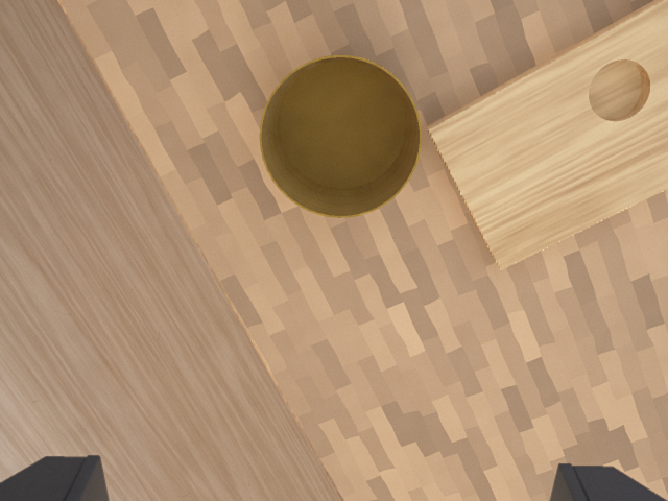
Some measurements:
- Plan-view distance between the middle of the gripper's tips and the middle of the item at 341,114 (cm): 1.7
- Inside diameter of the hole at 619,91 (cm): 3.3
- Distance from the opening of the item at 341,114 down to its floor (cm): 4.8
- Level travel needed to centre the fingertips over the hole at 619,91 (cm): 15.4
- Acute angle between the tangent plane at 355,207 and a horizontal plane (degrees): 87
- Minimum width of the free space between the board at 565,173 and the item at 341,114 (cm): 1.0
